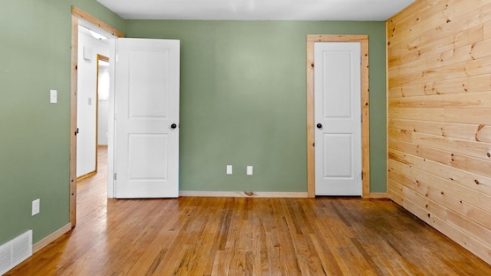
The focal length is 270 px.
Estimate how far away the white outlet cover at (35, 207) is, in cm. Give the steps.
Endpoints: (35, 199), (35, 215)
True span ≈ 13.2 cm
Span in pixels = 215 − 199 = 16 px
Depth = focal length × true span / span in pixels = 270 × 13.2 / 16 = 222.8 cm
